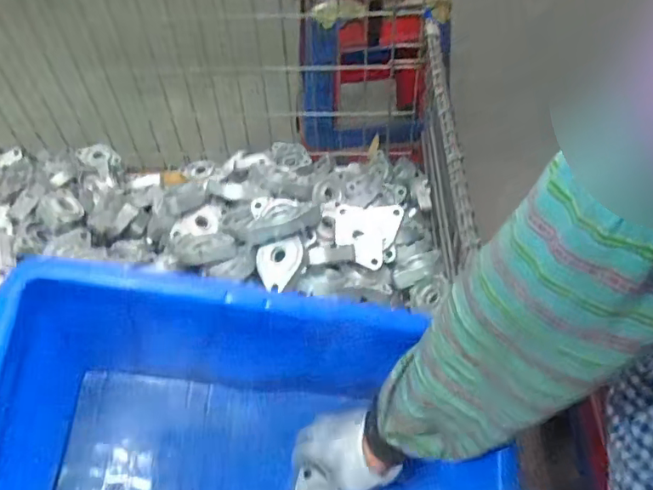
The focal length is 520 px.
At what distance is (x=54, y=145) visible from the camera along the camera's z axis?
1.128m

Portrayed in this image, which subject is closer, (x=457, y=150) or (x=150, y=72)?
(x=457, y=150)

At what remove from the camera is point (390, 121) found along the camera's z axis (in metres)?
1.083

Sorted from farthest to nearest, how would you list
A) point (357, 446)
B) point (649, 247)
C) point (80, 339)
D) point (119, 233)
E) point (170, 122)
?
point (170, 122)
point (119, 233)
point (80, 339)
point (357, 446)
point (649, 247)

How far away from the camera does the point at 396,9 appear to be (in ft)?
2.979

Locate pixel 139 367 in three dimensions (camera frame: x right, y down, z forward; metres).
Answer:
(-0.217, 0.143, 0.604)

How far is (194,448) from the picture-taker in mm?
626

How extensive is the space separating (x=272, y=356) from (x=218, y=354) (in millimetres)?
66

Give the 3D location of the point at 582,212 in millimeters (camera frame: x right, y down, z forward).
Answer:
(126, -16, 256)

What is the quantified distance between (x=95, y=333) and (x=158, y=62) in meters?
0.573

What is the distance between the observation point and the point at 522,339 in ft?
1.003

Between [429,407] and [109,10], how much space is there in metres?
0.842

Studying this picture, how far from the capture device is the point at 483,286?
0.325 meters

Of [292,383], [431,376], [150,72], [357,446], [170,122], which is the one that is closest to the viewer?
[431,376]

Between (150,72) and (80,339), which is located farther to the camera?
(150,72)

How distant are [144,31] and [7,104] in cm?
36.4

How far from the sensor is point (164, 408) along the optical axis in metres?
0.618

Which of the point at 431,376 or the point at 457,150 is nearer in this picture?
the point at 431,376

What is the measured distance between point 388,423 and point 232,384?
268 mm

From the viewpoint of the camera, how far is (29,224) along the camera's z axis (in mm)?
807

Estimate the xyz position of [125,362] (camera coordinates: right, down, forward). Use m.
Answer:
(-0.231, 0.135, 0.597)

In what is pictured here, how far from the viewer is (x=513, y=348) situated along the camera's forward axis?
12.38 inches

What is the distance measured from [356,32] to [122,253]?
0.612 metres
